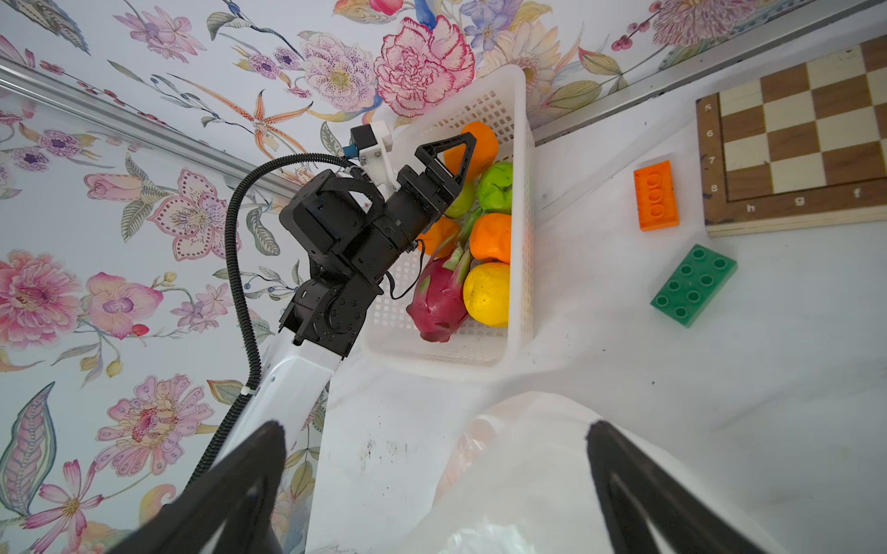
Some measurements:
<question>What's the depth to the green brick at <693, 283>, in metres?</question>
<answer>0.273 metres.</answer>
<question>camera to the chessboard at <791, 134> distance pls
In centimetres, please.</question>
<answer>24.3 centimetres.</answer>
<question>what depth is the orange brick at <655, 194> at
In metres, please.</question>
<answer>0.319 metres.</answer>
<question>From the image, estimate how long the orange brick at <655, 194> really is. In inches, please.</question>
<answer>2.6 inches.</answer>
